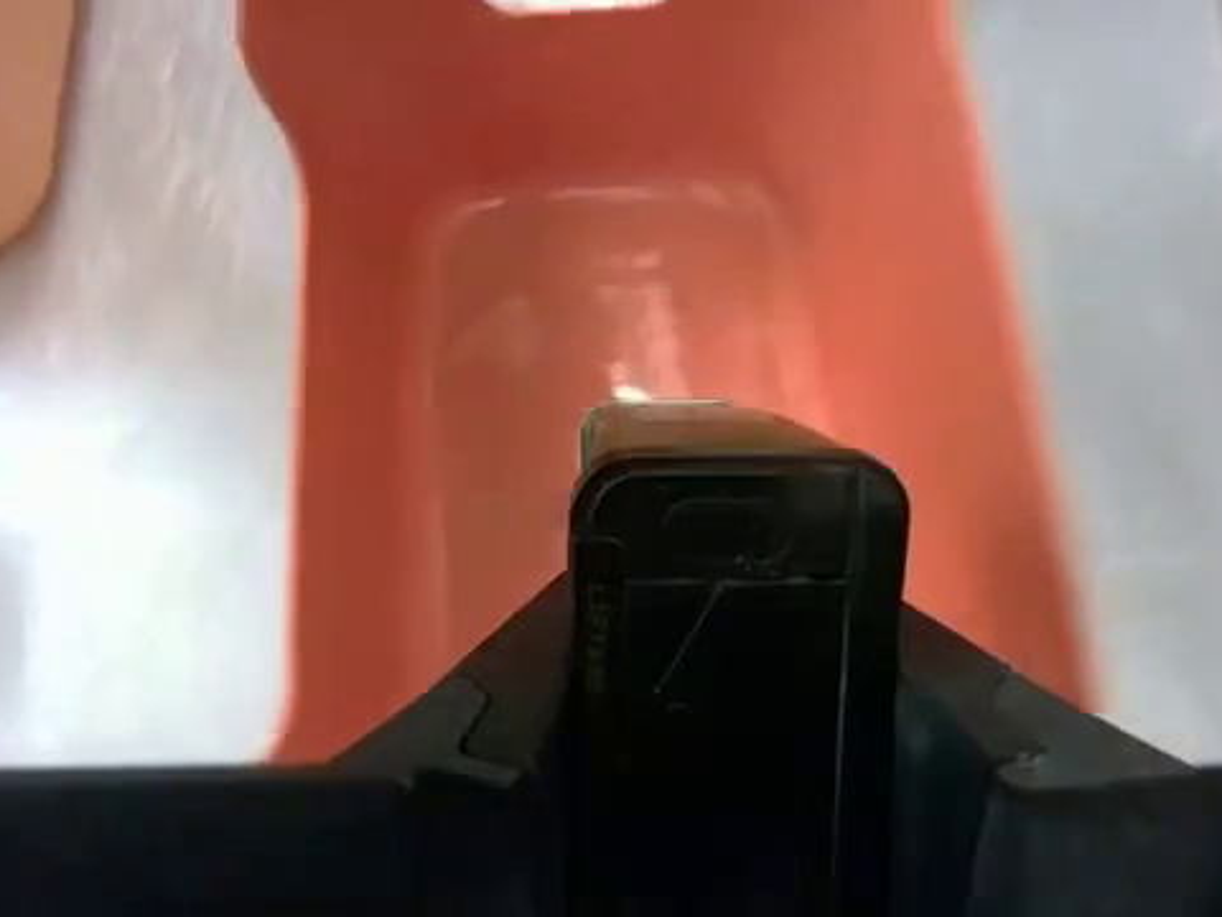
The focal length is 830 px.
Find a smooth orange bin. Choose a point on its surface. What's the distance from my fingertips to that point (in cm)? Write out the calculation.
Where the fingertips would meet: at (713, 611), depth ≈ 11.0 cm
Smooth orange bin: at (650, 202), depth ≈ 32.6 cm
Forward = object depth - fingertip depth = 32.6 - 11.0 = 21.6 cm
Right of the fingertips ≈ -0.5 cm
Down from the fingertips ≈ -12.3 cm
Distance = √(forward² + right² + down²) = √(21.6² + (-0.5)² + (-12.3)²) = 24.9 cm
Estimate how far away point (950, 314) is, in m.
0.218
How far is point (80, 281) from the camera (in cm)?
32.2
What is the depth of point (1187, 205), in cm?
32.7
